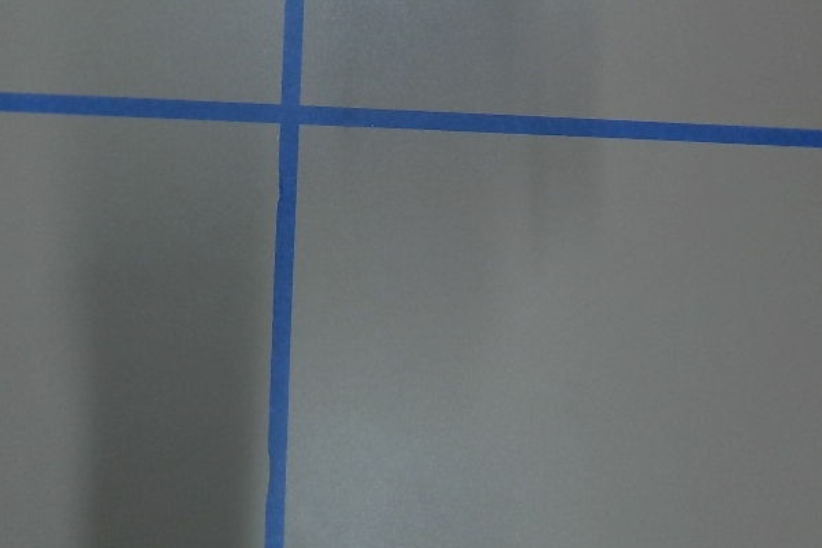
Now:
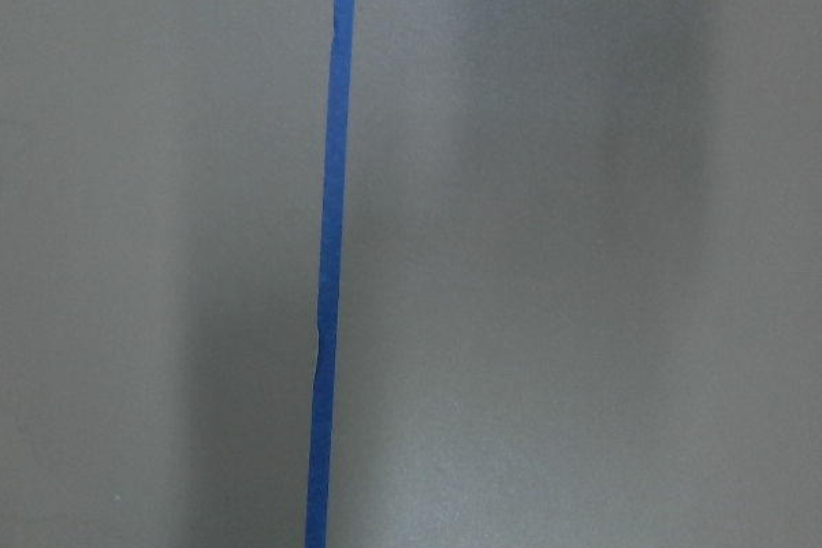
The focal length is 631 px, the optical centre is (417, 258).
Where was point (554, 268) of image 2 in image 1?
[474, 395]
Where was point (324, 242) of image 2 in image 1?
[274, 379]
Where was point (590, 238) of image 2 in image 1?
[503, 369]
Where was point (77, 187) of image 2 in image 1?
[35, 334]
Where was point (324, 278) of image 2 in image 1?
[275, 410]
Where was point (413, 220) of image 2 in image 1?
[353, 357]
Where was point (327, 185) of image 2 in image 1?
[276, 328]
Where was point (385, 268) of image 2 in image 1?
[329, 400]
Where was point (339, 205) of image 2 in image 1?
[287, 346]
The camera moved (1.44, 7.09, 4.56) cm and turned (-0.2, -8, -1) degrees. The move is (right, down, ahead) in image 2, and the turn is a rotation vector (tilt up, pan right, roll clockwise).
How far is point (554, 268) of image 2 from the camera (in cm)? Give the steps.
Same point in image 1: (474, 395)
Lens distortion: small
Without the rotation = (474, 395) rotated by (0.2, 8, 1) degrees = (562, 398)
Disparity in y = 398 - 268 = 130 px
Pixels from centre = 398 - 258 = 140 px
Depth = (focal length × move down - pixels from centre × move ahead) / disparity = (631 × 7.09 - 140 × 4.56) / 130 = (4473.79 - 638.4) / 130 = 3835.39 / 130 = 29.5 cm
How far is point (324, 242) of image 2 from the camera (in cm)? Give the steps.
Same point in image 1: (274, 379)
Lens distortion: small
Without the rotation = (274, 379) rotated by (0.2, 8, 1) degrees = (362, 372)
Disparity in y = 372 - 242 = 130 px
Pixels from centre = 372 - 258 = 114 px
Depth = (focal length × move down - pixels from centre × move ahead) / disparity = (631 × 7.09 - 114 × 4.56) / 130 = (4473.79 - 519.84) / 130 = 3953.95 / 130 = 30.4 cm
